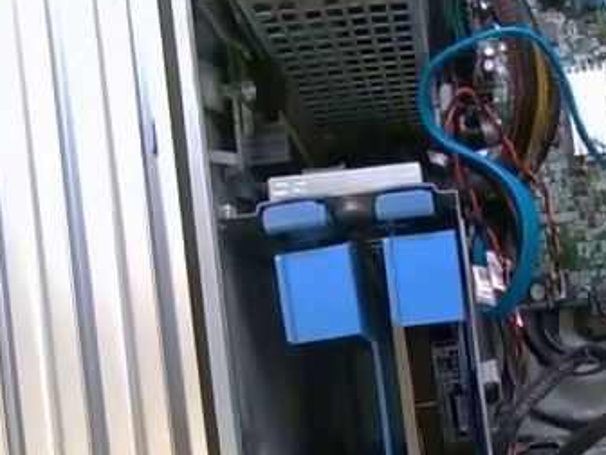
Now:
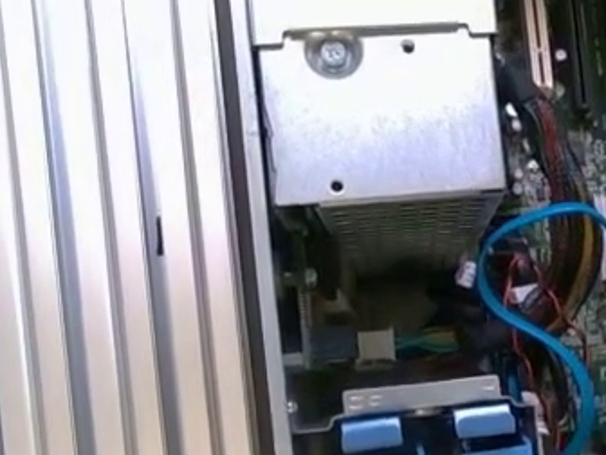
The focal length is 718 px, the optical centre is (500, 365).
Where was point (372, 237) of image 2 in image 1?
[317, 69]
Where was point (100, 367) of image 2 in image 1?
[97, 252]
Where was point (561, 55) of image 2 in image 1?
out of view
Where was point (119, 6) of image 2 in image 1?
out of view
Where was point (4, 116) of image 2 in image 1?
[9, 22]
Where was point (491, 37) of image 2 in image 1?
out of view
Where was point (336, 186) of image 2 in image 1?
out of view
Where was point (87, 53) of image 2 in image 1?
out of view
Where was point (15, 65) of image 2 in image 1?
out of view
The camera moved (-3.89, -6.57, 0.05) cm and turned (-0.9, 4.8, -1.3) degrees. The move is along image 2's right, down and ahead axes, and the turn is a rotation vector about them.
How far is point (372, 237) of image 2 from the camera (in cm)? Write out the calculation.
Match in image 1: (317, 69)
Lens distortion: small
With the camera's turn undone = (317, 69) rotated by (0.9, -4.8, 1.3) degrees = (257, 43)
Parallax in y = 43 - 237 = -194 px
Pixels from centre = 43 - 365 = -322 px
Depth = (focal length * move down - pixels from centre * move ahead) / parallax = (718 * (-6.57) - (-322) * 0.05) / (-194) = (-4717.26 - (-16.1)) / (-194) = -4701.16 / (-194) = 24.2 cm
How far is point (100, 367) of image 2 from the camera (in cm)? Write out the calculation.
Match in image 1: (97, 252)
Lens distortion: small
With the camera's turn undone = (97, 252) rotated by (0.9, -4.8, 1.3) degrees = (16, 224)
Parallax in y = 224 - 367 = -143 px
Pixels from centre = 224 - 365 = -141 px
Depth = (focal length * move down - pixels from centre * move ahead) / parallax = (718 * (-6.57) - (-141) * 0.05) / (-143) = (-4717.26 - (-7.05)) / (-143) = -4710.21 / (-143) = 32.9 cm
